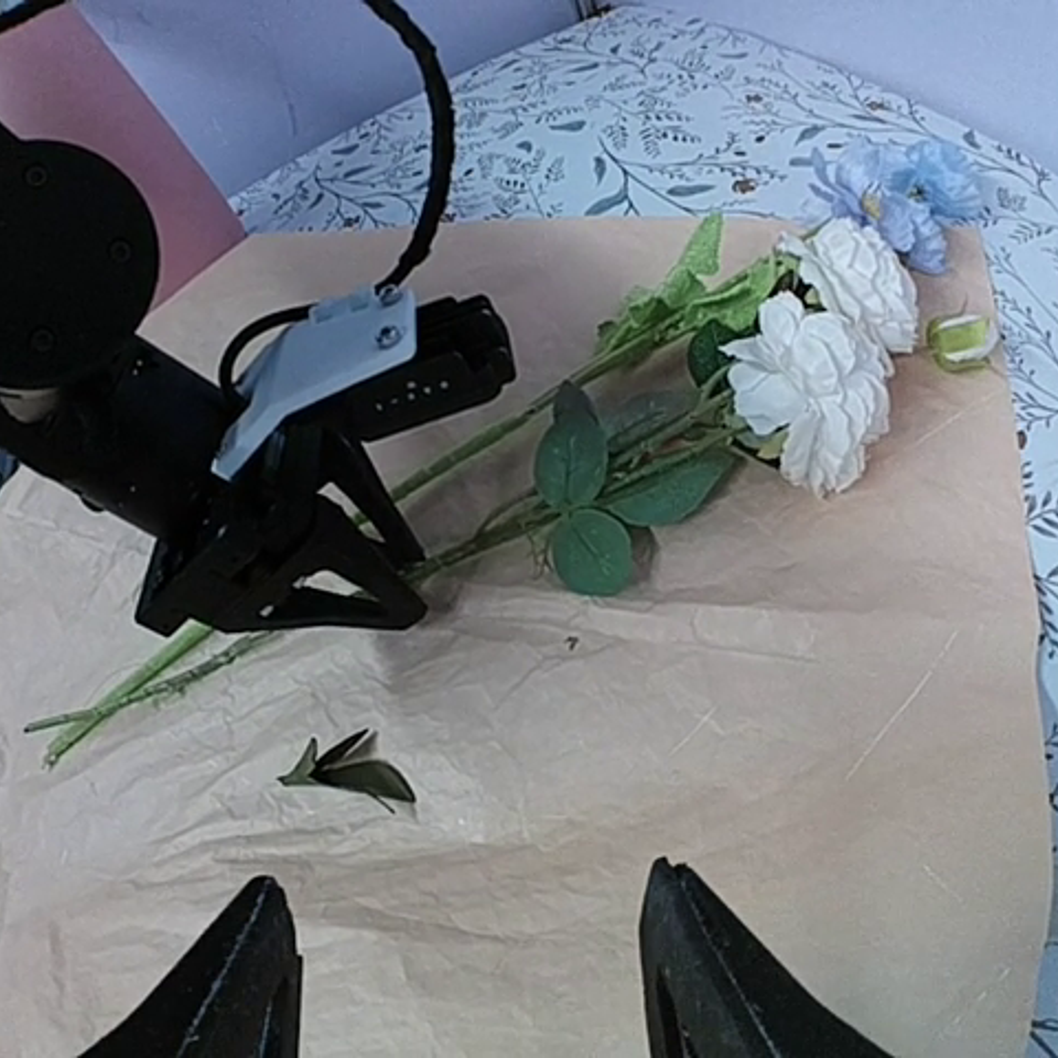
Is the green leaf @ column 591, row 545 small enough across to fit a 50 mm opening?
Options: No | Yes
-> Yes
Distance from camera: which is greater, the paper @ column 796, row 717 or the pink vase @ column 47, row 76?
Options: the pink vase | the paper
-> the pink vase
What is the depth value of the green leaf @ column 591, row 545?
Options: 285 mm | 29 mm | 62 mm | 133 mm
-> 285 mm
